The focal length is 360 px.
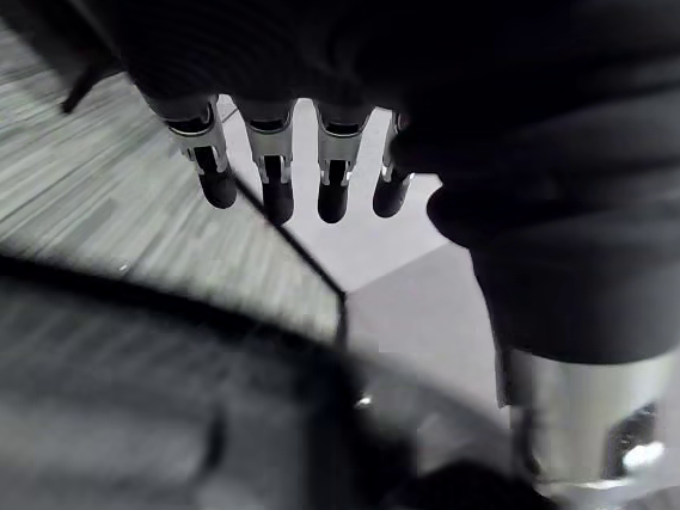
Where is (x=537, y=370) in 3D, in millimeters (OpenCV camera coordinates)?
(57, 34, 103)

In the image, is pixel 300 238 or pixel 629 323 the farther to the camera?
pixel 300 238

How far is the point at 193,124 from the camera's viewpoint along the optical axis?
0.389 feet

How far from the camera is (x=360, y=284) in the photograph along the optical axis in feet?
5.31

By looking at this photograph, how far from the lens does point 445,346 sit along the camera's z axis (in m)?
1.12

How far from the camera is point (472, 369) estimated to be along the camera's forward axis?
3.320 ft

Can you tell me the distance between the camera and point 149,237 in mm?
858

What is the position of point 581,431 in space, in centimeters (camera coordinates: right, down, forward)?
(7.5, 5.5, 10.8)

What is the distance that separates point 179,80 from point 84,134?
100.2cm

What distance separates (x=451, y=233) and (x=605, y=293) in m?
0.03

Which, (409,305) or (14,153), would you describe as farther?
(409,305)

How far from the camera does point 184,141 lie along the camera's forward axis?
132mm

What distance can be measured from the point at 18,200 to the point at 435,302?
1.14 meters

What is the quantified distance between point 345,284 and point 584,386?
5.007 ft

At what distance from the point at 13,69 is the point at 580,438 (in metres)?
1.14

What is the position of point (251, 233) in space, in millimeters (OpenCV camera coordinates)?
(-302, -73, 1249)

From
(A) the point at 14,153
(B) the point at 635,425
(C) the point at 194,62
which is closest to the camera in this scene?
(C) the point at 194,62

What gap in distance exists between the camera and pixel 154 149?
41.80 inches

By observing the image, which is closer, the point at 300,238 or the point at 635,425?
the point at 635,425

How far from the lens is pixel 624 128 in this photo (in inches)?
1.87

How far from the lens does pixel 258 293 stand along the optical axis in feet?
3.59

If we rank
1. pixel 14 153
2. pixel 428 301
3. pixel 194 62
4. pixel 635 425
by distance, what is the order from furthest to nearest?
1. pixel 428 301
2. pixel 14 153
3. pixel 635 425
4. pixel 194 62

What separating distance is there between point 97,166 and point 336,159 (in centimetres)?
90.2
